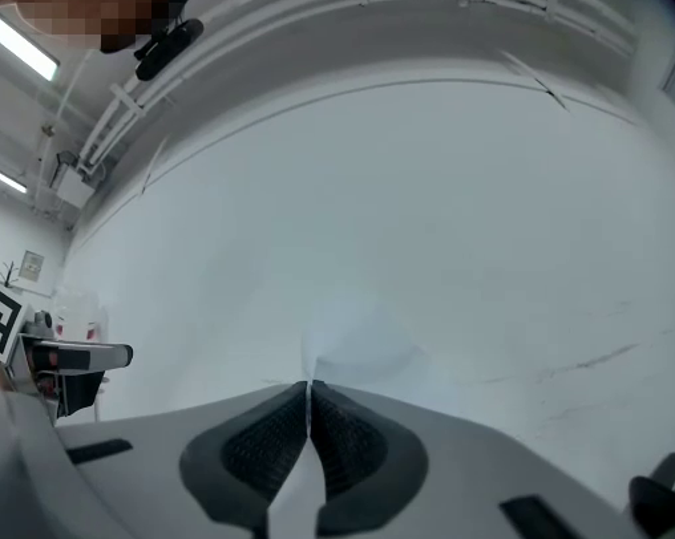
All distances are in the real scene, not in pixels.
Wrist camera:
<question>How far off is the spot at pixel (x=177, y=195) from the spot at pixel (x=350, y=348)? A rough figure will do.</question>
<answer>106 centimetres</answer>
<question>I want to know how far the spot at pixel (x=363, y=323) is from the camera. A rough figure will do.</question>
<answer>41 centimetres</answer>
<question>How much distance lies between the spot at pixel (x=176, y=266) and the spot at pixel (x=363, y=323), point to point? A rough figure will do.</question>
<answer>71 centimetres</answer>
<question>Let me know the depth of the spot at pixel (x=298, y=270). A rough figure will do.</question>
<answer>49 centimetres</answer>
<question>Estimate, in the real 3D scene, the distance from the spot at pixel (x=298, y=270) to the spot at pixel (x=266, y=125). A rough figure will do.</question>
<answer>77 centimetres</answer>
<question>From the camera's point of view, which is nearer: the spot at pixel (x=266, y=125) or the spot at pixel (x=176, y=266)?</question>
<answer>the spot at pixel (x=176, y=266)</answer>
<question>Find the distance between the spot at pixel (x=350, y=348) and the camera. A rough figure will do.</question>
<answer>38 centimetres</answer>
